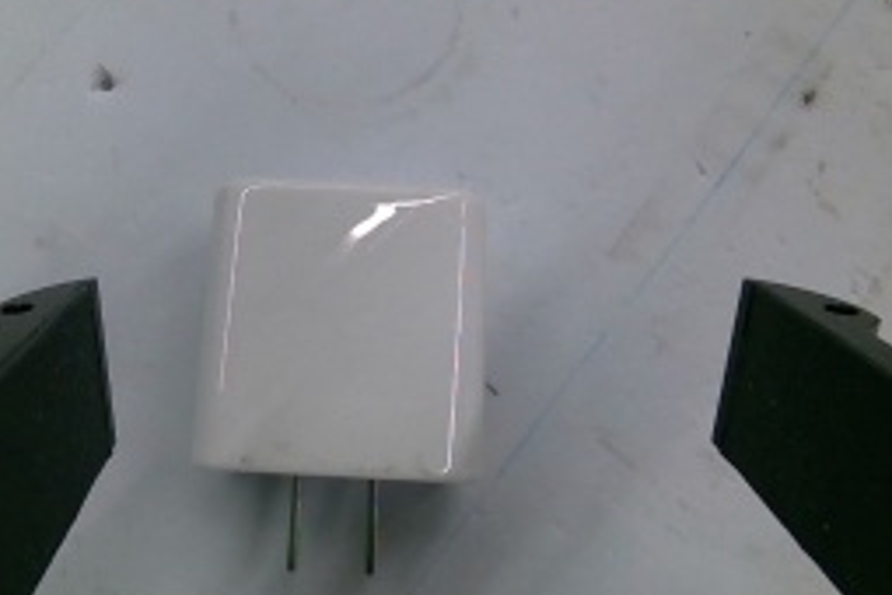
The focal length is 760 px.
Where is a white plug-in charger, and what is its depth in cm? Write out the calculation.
Pixel: (344, 337)
Edges: (204, 367), (483, 386)
Apparent span = √((483 − 204)² + (386 − 367)²) = 280 px
Real span ≈ 4.5 cm
Distance from the camera = focal length × real span ÷ apparent span = 760 × 4.5 ÷ 280 = 12.2 cm
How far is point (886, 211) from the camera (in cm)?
15.5
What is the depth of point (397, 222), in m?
0.127
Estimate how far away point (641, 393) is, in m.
0.147
